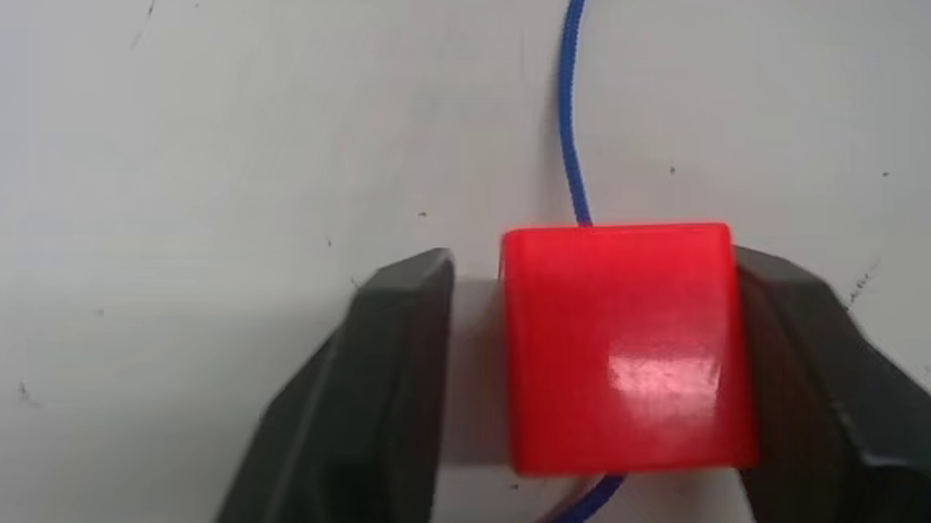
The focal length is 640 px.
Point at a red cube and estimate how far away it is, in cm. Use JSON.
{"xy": [627, 361], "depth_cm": 7.9}
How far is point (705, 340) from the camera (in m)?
0.080
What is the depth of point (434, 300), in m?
0.077
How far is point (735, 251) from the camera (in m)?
0.089
